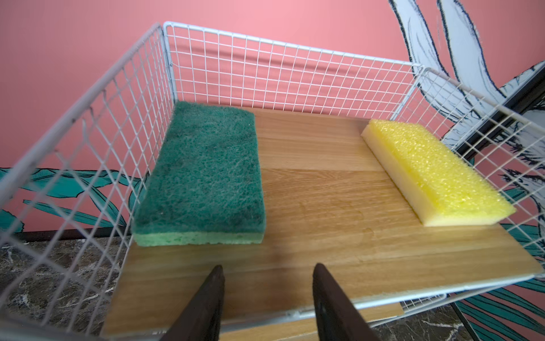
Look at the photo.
Find the green sponge at 201,205 in the image. Is the yellow sponge at 451,197 to the right or left of it? -> right
Would the gripper's fingertips be past the green sponge at 201,205 after a 4.1 cm push forward? Answer yes or no. -> yes
